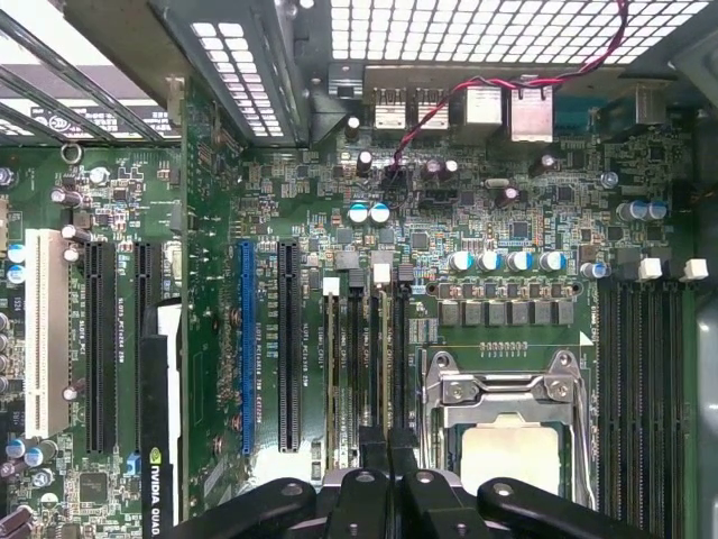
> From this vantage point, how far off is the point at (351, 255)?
0.195 m
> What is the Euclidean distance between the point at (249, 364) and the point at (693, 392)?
0.202 m
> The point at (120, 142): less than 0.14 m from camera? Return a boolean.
false
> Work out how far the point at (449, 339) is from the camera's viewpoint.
0.200 m
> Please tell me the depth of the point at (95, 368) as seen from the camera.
0.189 m
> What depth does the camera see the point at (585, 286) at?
0.202 m
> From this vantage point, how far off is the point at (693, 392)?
0.202 m
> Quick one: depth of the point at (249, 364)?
0.191 m
